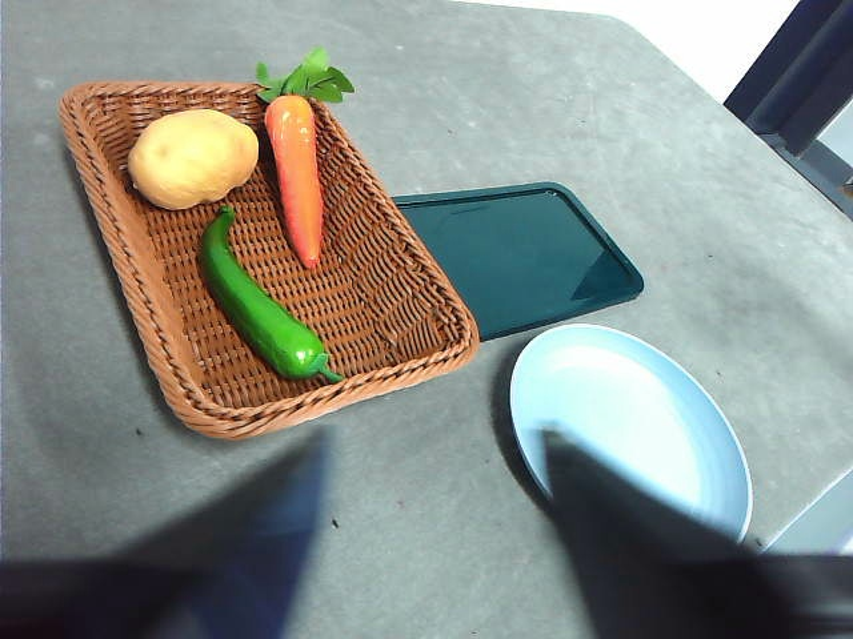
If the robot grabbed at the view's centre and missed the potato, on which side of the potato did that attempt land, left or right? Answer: Right.
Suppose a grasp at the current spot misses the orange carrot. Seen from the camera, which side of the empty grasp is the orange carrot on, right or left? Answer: Left.
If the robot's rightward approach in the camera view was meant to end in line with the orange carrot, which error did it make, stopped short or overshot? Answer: Overshot.
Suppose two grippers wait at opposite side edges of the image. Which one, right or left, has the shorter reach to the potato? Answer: Left.
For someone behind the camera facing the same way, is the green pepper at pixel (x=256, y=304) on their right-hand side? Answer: No.
